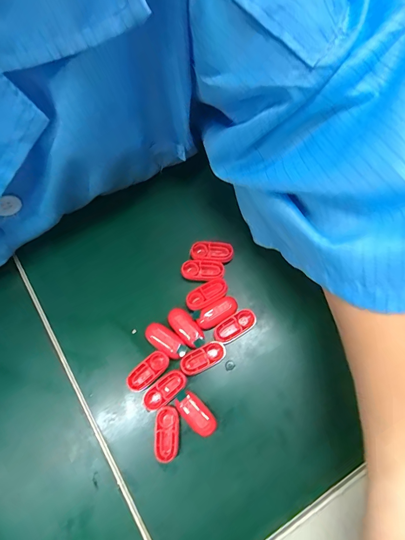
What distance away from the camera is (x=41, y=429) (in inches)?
9.30

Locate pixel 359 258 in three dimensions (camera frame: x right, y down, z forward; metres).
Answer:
(0.076, -0.006, 0.161)

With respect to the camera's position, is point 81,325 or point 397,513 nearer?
point 397,513

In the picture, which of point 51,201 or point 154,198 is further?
point 154,198

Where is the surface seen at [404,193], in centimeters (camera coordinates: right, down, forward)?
(9.0, -3.4, 14.8)

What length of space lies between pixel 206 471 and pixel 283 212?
182mm

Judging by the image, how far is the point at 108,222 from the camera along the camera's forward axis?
0.947 ft

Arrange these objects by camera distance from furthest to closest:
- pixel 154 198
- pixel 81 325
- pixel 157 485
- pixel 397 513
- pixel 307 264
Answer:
1. pixel 154 198
2. pixel 81 325
3. pixel 157 485
4. pixel 307 264
5. pixel 397 513

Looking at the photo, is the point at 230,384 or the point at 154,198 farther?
the point at 154,198

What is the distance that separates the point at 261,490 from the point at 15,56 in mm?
289

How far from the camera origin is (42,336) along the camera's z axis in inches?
10.23

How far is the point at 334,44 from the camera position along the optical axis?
162 millimetres

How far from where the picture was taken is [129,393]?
247 mm

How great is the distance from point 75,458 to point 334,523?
0.175 m

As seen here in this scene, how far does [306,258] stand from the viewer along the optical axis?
0.645 feet

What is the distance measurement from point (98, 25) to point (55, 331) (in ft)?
0.675

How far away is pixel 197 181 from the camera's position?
0.283m

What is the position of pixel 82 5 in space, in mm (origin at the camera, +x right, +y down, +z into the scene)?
(-53, -117, 146)

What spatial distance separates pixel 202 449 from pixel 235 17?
26.0 cm

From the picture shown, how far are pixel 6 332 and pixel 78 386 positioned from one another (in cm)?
7.4

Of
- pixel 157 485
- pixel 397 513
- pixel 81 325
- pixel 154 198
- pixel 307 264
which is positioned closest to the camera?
pixel 397 513

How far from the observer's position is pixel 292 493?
0.218m

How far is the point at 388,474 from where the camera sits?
0.154 metres
